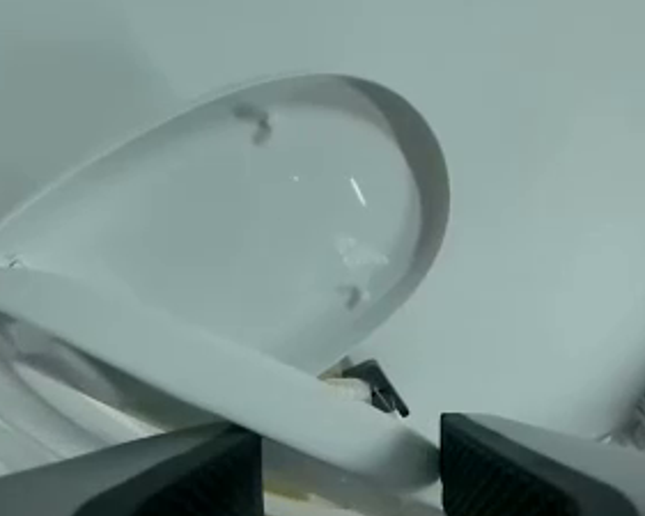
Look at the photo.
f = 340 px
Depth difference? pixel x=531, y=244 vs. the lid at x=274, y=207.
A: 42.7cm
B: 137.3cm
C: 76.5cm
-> A
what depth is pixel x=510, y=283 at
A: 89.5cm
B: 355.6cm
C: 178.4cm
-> A
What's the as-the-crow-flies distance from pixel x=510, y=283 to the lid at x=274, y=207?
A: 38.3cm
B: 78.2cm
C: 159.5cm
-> B
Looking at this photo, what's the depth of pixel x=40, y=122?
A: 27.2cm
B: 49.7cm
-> B
